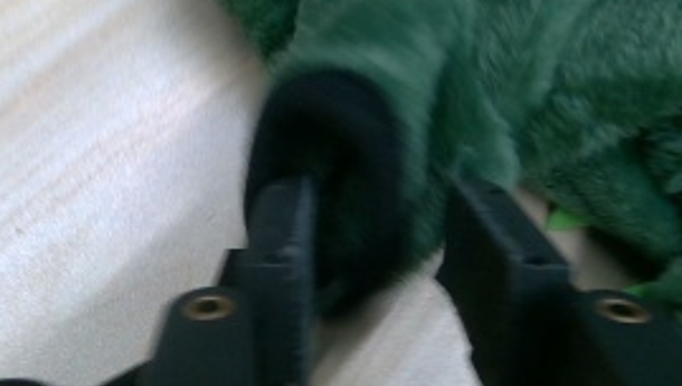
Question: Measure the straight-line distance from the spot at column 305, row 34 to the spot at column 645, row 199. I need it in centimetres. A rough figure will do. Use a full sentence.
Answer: The spot at column 305, row 34 and the spot at column 645, row 199 are 9 cm apart.

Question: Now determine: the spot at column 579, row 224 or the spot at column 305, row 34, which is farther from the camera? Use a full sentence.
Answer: Of the spot at column 579, row 224 and the spot at column 305, row 34, the one sitting further away is the spot at column 579, row 224.

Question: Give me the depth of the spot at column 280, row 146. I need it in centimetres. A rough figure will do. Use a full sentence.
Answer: From the look of it, the spot at column 280, row 146 is 9 cm from the camera.

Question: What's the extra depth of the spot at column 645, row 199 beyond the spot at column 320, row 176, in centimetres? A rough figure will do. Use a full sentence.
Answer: The range offset of the spot at column 645, row 199 beyond the spot at column 320, row 176 is 3 cm.

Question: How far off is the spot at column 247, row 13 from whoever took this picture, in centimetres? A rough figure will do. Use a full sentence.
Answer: The spot at column 247, row 13 is at a depth of 11 cm.

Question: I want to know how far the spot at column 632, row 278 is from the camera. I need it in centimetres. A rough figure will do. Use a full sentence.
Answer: Along the camera's viewing axis, the spot at column 632, row 278 is 14 cm out.

